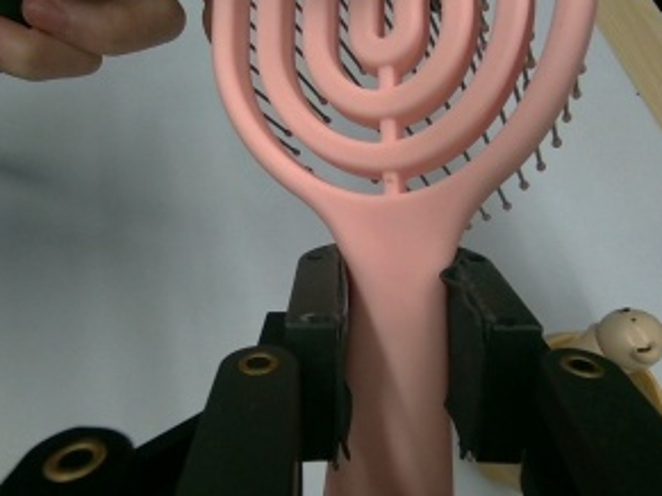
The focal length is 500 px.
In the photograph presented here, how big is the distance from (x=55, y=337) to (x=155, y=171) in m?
0.118

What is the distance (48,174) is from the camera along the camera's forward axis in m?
0.320

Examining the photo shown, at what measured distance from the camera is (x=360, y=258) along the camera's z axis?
9.3 centimetres

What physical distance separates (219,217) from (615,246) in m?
0.264

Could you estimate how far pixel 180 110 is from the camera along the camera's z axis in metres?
0.345

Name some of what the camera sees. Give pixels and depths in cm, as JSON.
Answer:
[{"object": "pink hairbrush", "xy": [394, 112], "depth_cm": 9.2}]

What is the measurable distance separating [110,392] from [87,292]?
0.201ft

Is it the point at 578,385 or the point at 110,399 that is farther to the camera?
the point at 110,399

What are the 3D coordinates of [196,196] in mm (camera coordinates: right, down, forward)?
(-87, -33, 322)

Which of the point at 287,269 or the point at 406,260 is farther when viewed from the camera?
the point at 287,269

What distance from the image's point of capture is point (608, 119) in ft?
1.208

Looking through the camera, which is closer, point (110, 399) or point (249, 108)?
point (249, 108)

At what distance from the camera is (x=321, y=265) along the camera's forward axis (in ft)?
0.312

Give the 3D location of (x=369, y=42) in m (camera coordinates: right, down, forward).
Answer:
(0.008, -0.040, 0.095)

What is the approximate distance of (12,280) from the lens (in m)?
0.293

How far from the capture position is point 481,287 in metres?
0.084

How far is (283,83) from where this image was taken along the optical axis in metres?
0.095

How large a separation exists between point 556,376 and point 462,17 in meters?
0.064
